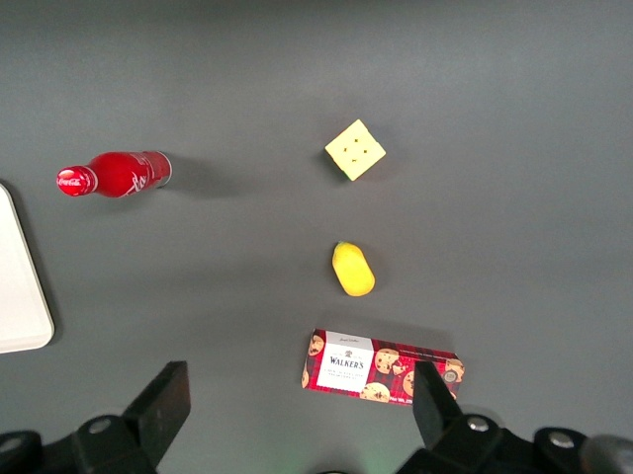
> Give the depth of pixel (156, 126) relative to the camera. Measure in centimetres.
52.4 cm
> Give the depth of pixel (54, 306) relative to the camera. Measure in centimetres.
58.0 cm
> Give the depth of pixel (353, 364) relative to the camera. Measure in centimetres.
57.3 cm
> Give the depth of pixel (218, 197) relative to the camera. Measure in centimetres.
54.9 cm
